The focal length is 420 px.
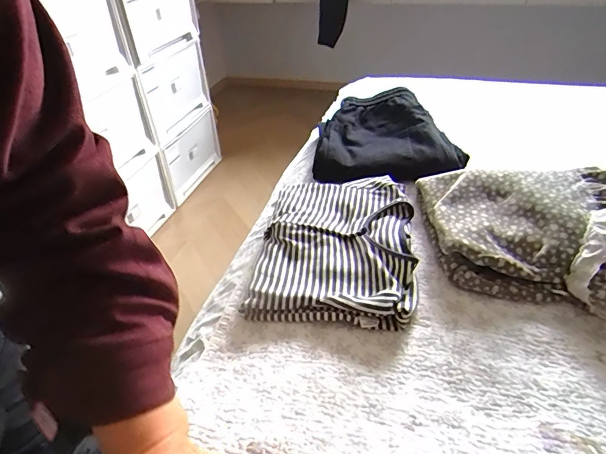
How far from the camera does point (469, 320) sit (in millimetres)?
494

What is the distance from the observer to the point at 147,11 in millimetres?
1442

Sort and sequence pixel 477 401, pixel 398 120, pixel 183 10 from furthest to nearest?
pixel 183 10
pixel 398 120
pixel 477 401

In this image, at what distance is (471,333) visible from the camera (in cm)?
48.1

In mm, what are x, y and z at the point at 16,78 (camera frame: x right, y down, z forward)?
(-145, -75, 213)

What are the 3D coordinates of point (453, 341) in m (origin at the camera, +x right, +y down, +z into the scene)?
(0.172, 0.131, 0.475)

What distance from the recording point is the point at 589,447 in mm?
383

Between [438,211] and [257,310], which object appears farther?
[438,211]

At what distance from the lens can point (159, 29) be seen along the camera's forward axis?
151.1 cm

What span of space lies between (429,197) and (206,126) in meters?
1.493

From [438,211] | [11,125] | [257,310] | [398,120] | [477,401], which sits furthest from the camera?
[398,120]

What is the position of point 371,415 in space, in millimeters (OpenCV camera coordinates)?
(69, 189, 415)

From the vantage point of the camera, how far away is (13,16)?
0.202 metres

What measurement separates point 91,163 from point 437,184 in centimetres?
52.6

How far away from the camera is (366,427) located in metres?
0.406

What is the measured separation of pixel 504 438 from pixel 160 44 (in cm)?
160.8

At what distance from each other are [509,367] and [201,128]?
171.0cm

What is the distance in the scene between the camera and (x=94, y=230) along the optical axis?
0.277 m

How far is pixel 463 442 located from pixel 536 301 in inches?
8.58

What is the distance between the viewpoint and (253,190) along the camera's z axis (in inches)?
71.87

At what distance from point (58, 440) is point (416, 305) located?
38.4 centimetres

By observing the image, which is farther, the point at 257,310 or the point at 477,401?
the point at 257,310

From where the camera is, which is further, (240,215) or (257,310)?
(240,215)
